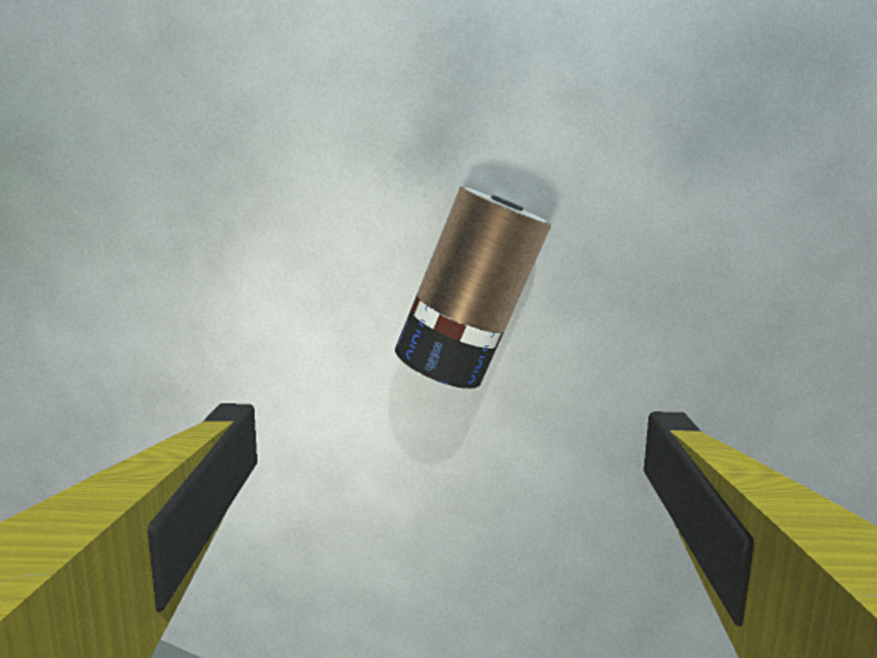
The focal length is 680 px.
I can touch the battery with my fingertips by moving 0.2 in to the right, 0.3 in up and 3.9 in forward.
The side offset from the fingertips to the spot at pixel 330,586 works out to 2.0 in to the left.
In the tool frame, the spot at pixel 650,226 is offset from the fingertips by 2.8 in to the right, 1.0 in up and 5.2 in forward.
